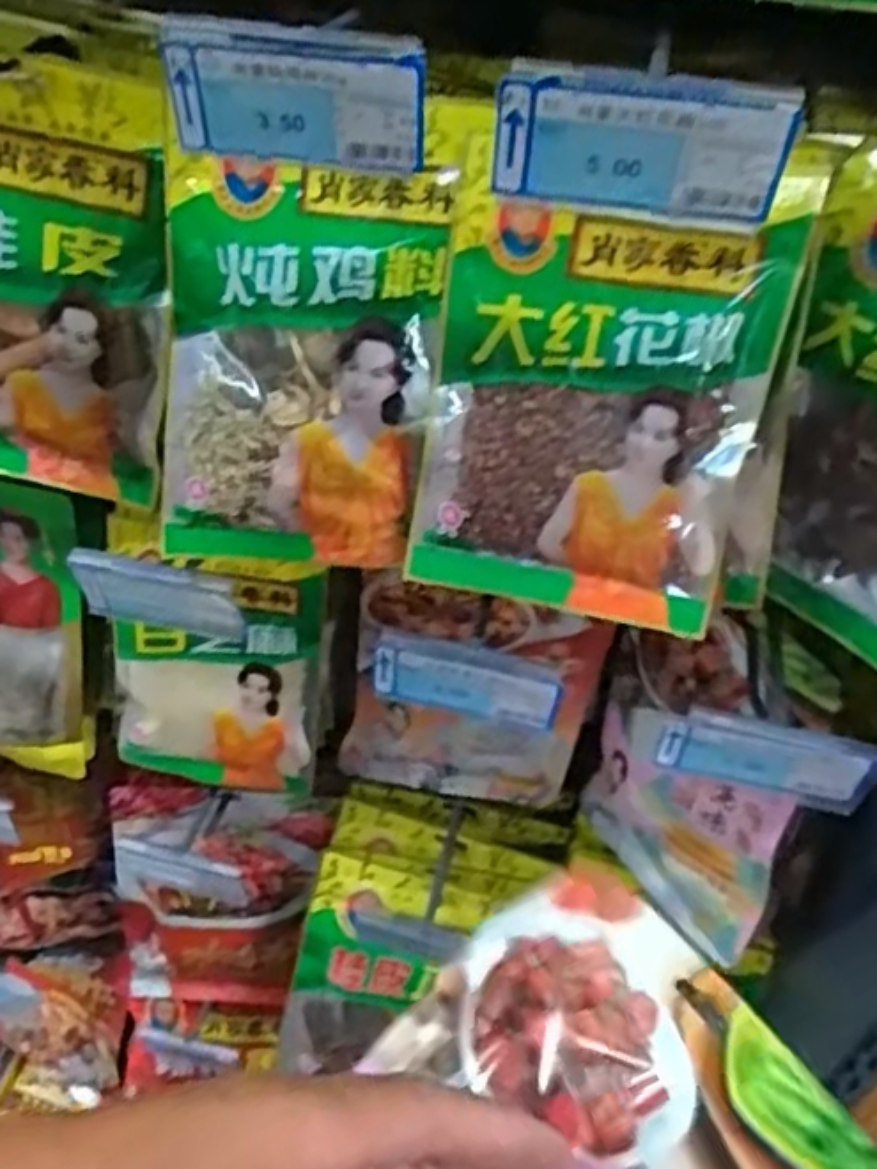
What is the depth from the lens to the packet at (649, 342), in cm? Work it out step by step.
Edge pixels: (799, 139), (693, 637)
Actual size across the view ≈ 19.3 cm
Size in pixels = √((799 - 693)² + (637 - 139)²) = 509 px
Focal length ≈ 1040 px
Distance = focal length · actual size / size in pixels = 1040 · 19.3 / 509 = 39.4 cm
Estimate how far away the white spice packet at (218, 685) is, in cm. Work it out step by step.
Edge pixels: (238, 572), (238, 789)
Actual size across the view ≈ 12.5 cm
Size in pixels = 789 - 572 = 217 px
Distance = focal length · actual size / size in pixels = 1040 · 12.5 / 217 = 59.9 cm
